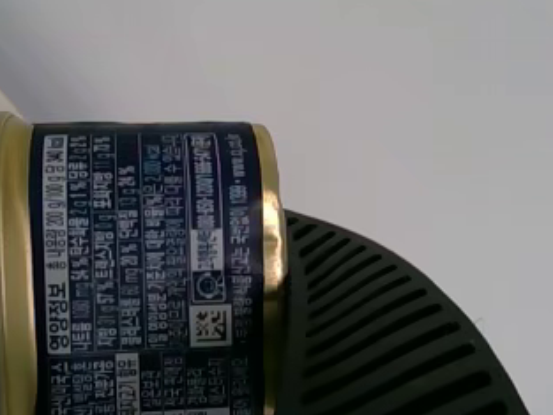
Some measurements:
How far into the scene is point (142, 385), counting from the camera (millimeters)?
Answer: It's 107mm away.
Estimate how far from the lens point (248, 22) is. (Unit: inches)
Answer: 20in.
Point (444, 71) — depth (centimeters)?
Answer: Its depth is about 52cm.
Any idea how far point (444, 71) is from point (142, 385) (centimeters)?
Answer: About 46cm, straight-line.
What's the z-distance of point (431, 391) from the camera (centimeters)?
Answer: I'd say 9cm.
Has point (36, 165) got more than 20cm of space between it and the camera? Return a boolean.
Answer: false
